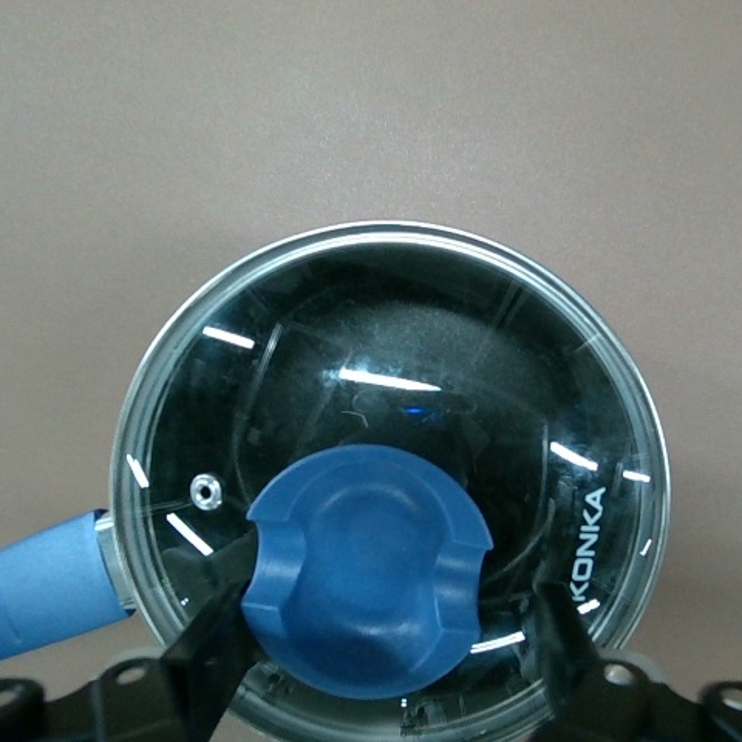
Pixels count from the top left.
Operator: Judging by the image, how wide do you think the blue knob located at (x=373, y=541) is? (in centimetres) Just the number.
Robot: 5.1
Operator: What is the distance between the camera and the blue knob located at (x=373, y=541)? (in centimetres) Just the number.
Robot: 13.8
